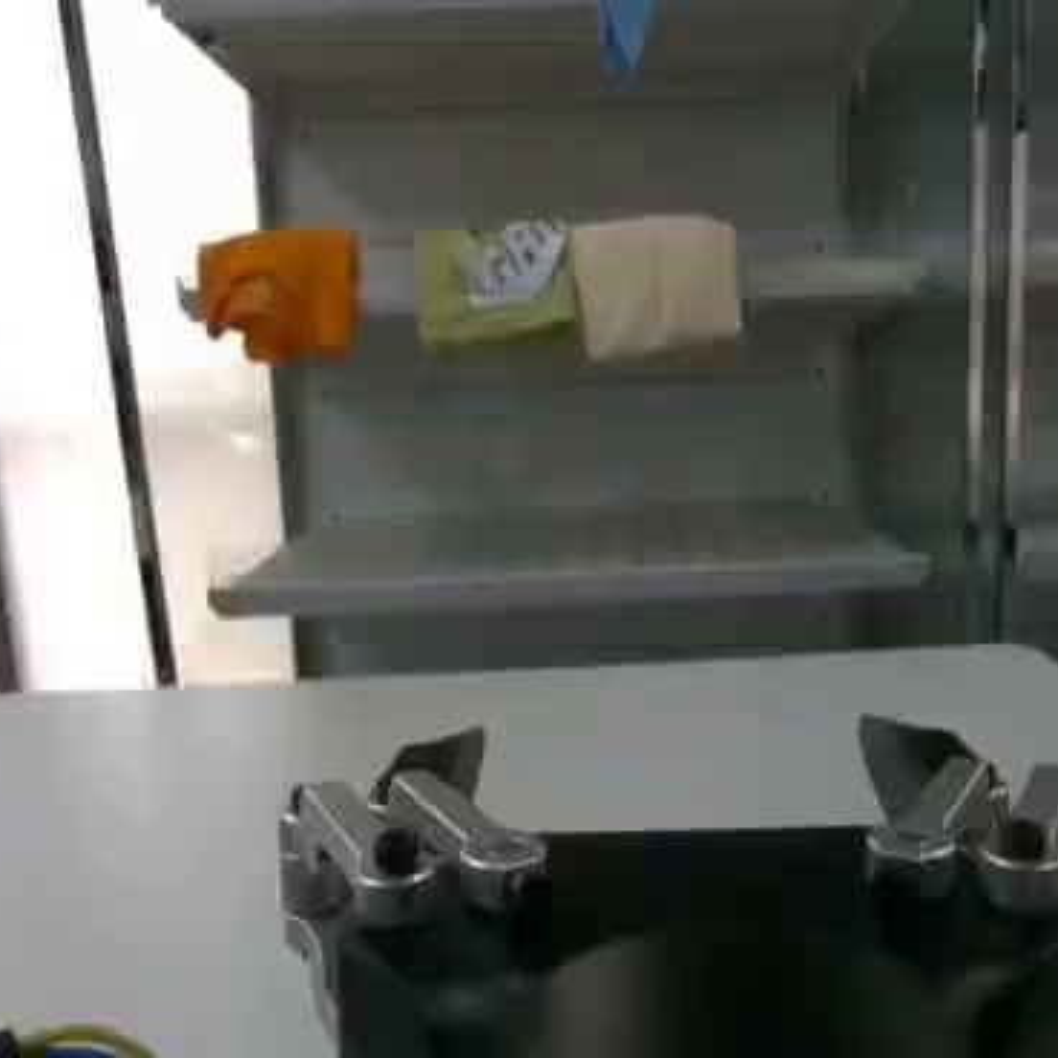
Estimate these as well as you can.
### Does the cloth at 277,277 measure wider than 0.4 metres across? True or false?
false

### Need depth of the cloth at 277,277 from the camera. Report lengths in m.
around 1.108 metres

